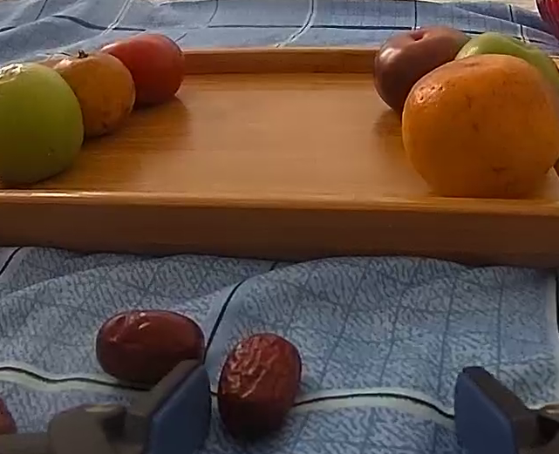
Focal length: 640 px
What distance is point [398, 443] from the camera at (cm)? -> It's about 15.1 cm away.
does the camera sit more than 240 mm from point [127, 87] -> yep
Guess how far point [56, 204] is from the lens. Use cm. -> Close to 25.0 cm.
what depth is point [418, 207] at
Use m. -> About 0.226 m from the camera.
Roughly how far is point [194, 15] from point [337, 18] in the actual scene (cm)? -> approx 16.2 cm
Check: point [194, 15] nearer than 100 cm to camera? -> yep
